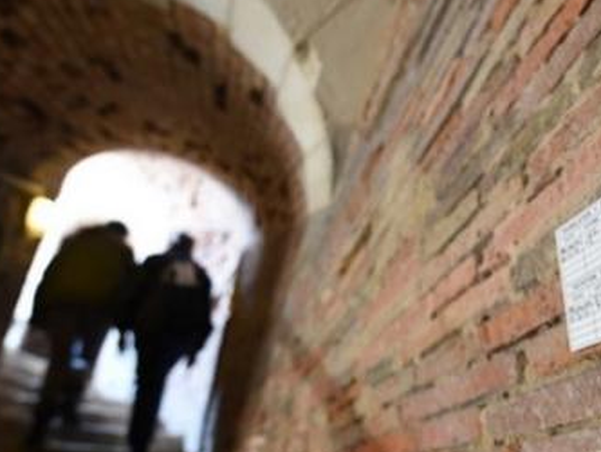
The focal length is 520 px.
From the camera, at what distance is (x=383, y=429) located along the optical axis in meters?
1.38

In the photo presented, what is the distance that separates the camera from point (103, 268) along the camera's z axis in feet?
16.1

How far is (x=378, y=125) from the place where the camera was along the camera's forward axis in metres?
2.09

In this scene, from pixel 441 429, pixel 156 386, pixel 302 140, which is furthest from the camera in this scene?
pixel 156 386

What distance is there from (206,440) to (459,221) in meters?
4.08

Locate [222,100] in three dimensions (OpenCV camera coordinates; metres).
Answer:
(-0.39, -0.68, 3.19)

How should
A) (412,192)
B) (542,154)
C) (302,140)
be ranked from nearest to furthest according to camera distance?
(542,154) → (412,192) → (302,140)

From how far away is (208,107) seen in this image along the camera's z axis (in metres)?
3.39

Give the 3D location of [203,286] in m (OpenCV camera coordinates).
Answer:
(-0.76, 0.53, 4.57)

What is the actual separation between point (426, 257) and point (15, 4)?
101 inches

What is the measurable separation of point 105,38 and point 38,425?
3.23 m

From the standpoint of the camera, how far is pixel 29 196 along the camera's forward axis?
472 cm

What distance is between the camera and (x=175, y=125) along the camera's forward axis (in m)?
3.91

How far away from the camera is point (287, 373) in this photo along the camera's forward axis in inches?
105

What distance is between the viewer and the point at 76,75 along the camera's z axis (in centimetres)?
359

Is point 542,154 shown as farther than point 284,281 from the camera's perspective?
No

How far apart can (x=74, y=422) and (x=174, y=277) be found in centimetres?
197

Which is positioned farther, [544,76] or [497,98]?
[497,98]

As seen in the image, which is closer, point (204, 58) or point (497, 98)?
point (497, 98)

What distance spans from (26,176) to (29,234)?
26.7 inches

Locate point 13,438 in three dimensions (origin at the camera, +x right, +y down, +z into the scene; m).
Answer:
(-2.40, 1.87, 4.88)

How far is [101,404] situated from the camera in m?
6.42

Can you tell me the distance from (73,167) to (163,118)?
1.34 meters
